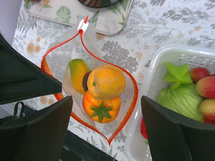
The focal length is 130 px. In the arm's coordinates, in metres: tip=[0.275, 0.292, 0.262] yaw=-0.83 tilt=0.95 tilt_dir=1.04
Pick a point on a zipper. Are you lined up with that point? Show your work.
Zipper: at (136, 88)
Spot straight below the gripper: (140, 90)
Gap right in the picture: about 0.015 m, after correcting for the viewing angle (in raw pixels, the point is left of the landing spot)
Gap up in the picture: about 0.009 m
Picture right, in the arm's axes = (cos(yaw), sin(yaw)) = (cos(-0.83), sin(-0.83)) = (0.675, -0.738)
Picture up, in the arm's axes = (-sin(yaw), cos(yaw)) = (0.738, 0.675)
Move = gap right * picture right + gap up * picture up = 0.015 * (0.675, -0.738) + 0.009 * (0.738, 0.675) = (0.017, -0.005) m
Goal = tip + move = (0.275, 0.292) + (0.017, -0.005) = (0.292, 0.287) m
Length of the move = sqrt(0.017^2 + (-0.005)^2) = 0.018 m
Lined up (within 0.02 m)? 0.018 < 0.02, so yes
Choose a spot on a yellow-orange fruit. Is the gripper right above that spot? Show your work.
Yellow-orange fruit: at (106, 81)
Spot straight below the gripper: (140, 90)
Gap right in the picture: about -0.018 m
Gap up in the picture: about 0.020 m
Picture right, in the arm's axes = (cos(yaw), sin(yaw)) = (cos(-0.83), sin(-0.83)) = (0.675, -0.738)
Picture up, in the arm's axes = (-sin(yaw), cos(yaw)) = (0.738, 0.675)
Move = gap right * picture right + gap up * picture up = -0.018 * (0.675, -0.738) + 0.020 * (0.738, 0.675) = (0.003, 0.027) m
Goal = tip + move = (0.275, 0.292) + (0.003, 0.027) = (0.278, 0.319) m
Length of the move = sqrt(0.003^2 + 0.027^2) = 0.027 m
Lined up (within 0.02 m)? 0.027 >= 0.02, so no
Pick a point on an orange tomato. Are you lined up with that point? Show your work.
Orange tomato: at (101, 108)
Spot straight below the gripper: (140, 90)
Gap right in the picture: about -0.047 m
Gap up in the picture: about -0.028 m
Picture right, in the arm's axes = (cos(yaw), sin(yaw)) = (cos(-0.83), sin(-0.83)) = (0.675, -0.738)
Picture up, in the arm's axes = (-sin(yaw), cos(yaw)) = (0.738, 0.675)
Move = gap right * picture right + gap up * picture up = -0.047 * (0.675, -0.738) + (-0.028) * (0.738, 0.675) = (-0.052, 0.016) m
Goal = tip + move = (0.275, 0.292) + (-0.052, 0.016) = (0.223, 0.308) m
Length of the move = sqrt((-0.052)^2 + 0.016^2) = 0.054 m
Lined up (within 0.02 m)? 0.054 >= 0.02, so no
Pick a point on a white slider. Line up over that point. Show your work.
White slider: at (83, 25)
Spot straight below the gripper: (140, 90)
Gap right in the picture: about -0.029 m
Gap up in the picture: about 0.086 m
Picture right, in the arm's axes = (cos(yaw), sin(yaw)) = (cos(-0.83), sin(-0.83)) = (0.675, -0.738)
Picture up, in the arm's axes = (-sin(yaw), cos(yaw)) = (0.738, 0.675)
Move = gap right * picture right + gap up * picture up = -0.029 * (0.675, -0.738) + 0.086 * (0.738, 0.675) = (0.044, 0.079) m
Goal = tip + move = (0.275, 0.292) + (0.044, 0.079) = (0.319, 0.371) m
Length of the move = sqrt(0.044^2 + 0.079^2) = 0.090 m
Lined up before moving (within 0.02 m)? 0.090 >= 0.02, so no
